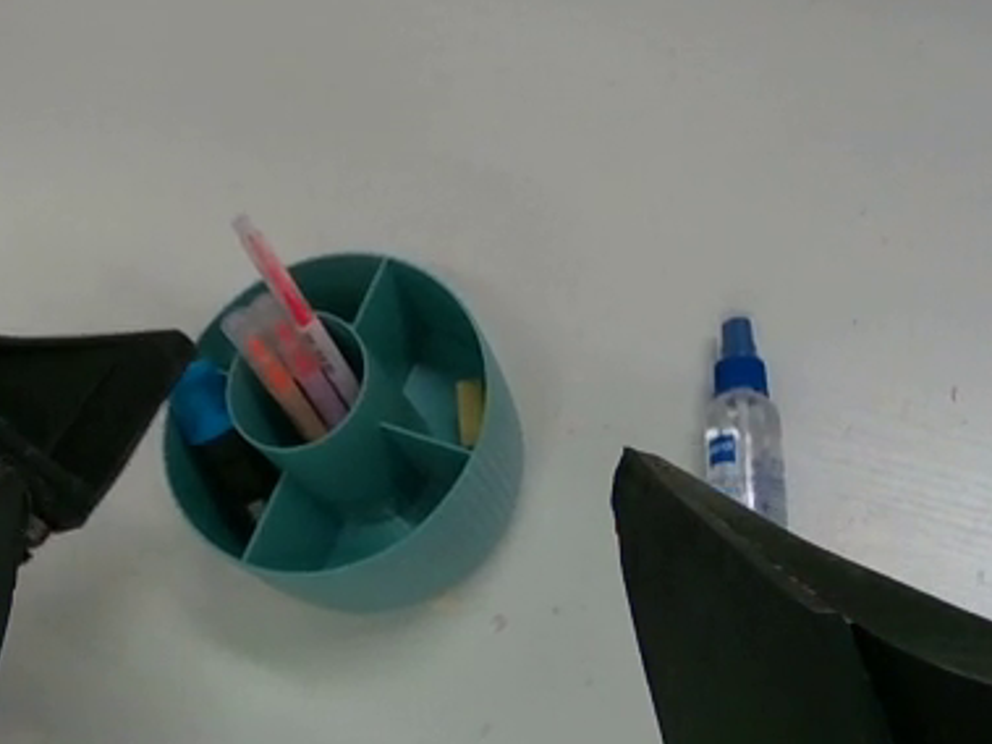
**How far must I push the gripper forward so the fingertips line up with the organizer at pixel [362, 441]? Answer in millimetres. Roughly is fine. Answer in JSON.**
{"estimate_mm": 156}

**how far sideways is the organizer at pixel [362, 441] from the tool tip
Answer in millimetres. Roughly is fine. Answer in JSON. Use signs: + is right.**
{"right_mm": 10}

